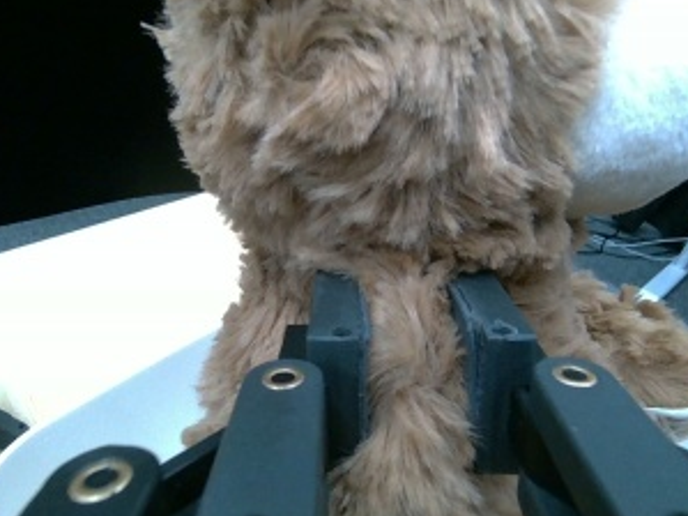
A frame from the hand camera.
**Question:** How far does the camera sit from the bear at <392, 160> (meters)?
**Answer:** 0.078

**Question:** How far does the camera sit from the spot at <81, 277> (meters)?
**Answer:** 0.456

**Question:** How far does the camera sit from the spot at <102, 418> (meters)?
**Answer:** 0.200

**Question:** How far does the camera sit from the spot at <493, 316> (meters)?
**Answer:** 0.078

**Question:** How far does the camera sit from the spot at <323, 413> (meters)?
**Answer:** 0.063

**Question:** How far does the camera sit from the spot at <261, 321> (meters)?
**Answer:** 0.096

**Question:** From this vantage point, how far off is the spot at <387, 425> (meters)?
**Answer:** 0.078

